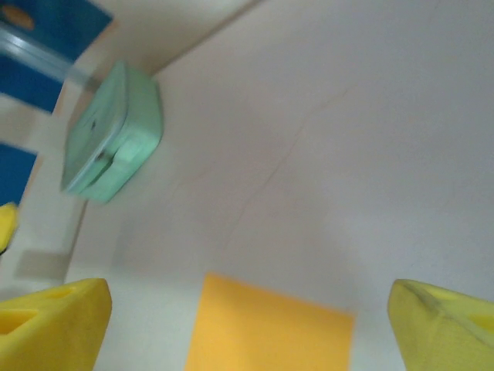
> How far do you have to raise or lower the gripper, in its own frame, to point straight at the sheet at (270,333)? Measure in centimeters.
You'd move 18.9 cm down.
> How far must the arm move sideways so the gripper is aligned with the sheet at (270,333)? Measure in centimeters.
Something like 2.2 cm to the right.
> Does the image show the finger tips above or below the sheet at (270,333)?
The finger tips appear above the sheet at (270,333) in the image.
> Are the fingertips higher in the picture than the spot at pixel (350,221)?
No.
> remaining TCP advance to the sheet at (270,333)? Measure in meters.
0.129 m ahead.
